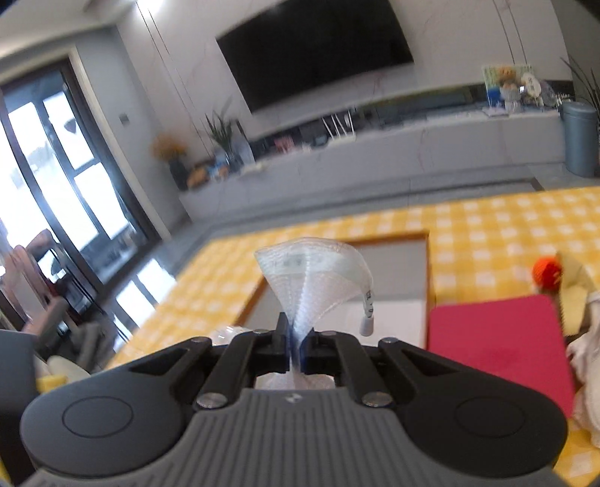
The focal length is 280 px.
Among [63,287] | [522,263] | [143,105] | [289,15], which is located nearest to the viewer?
[522,263]

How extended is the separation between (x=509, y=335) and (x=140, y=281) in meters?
2.180

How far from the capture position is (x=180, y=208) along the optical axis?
2492 mm

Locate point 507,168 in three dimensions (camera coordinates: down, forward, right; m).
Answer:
(-0.456, 1.164, 1.153)

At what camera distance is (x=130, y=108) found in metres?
1.955

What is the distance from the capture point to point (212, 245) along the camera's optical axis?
0.783 meters

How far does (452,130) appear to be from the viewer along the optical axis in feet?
4.020

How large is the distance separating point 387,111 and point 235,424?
5.931 ft

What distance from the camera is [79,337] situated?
127.7cm

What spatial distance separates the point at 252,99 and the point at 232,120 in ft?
0.999

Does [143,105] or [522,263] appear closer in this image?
[522,263]

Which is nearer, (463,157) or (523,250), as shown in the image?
(523,250)

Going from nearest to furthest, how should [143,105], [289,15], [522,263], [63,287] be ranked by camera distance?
1. [522,263]
2. [289,15]
3. [63,287]
4. [143,105]

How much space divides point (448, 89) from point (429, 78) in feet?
0.433

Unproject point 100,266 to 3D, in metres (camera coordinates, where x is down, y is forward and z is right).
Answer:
(0.156, 2.526, -2.133)

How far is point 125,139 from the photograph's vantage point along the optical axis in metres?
1.974

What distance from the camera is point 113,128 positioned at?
6.105 feet

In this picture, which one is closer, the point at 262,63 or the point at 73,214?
the point at 262,63

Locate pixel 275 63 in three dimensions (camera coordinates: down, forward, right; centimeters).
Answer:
(-117.4, 145.6, -12.7)

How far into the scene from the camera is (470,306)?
187mm

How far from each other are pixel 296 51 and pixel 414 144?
2.906 feet

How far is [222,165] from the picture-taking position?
80.34 inches

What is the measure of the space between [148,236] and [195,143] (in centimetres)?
94.9
